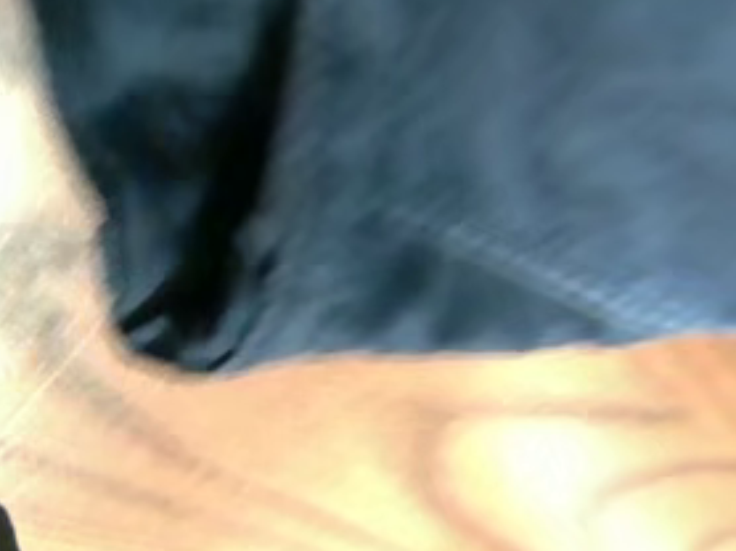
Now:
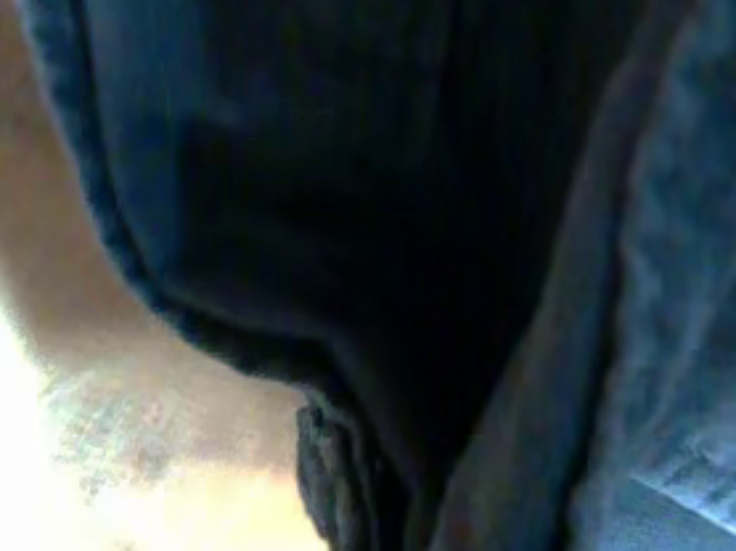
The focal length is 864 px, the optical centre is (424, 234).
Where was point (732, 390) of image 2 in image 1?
[443, 216]
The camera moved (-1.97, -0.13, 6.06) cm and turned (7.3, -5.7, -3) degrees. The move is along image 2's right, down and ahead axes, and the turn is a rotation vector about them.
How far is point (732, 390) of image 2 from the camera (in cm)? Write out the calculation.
In image 1: (443, 216)
Lens distortion: small
Corrected for the turn = (443, 216) rotated by (-7.3, 5.7, 3) degrees = (528, 330)
Shift in x = 528 - 732 = -204 px
Pixels from centre = 528 - 424 = 104 px
Depth = (focal length * move right - pixels from centre * move ahead) / shift = (864 * (-1.97) - 104 * 6.06) / (-204) = (-1702.08 - 630.24) / (-204) = -2332.32 / (-204) = 11.4 cm
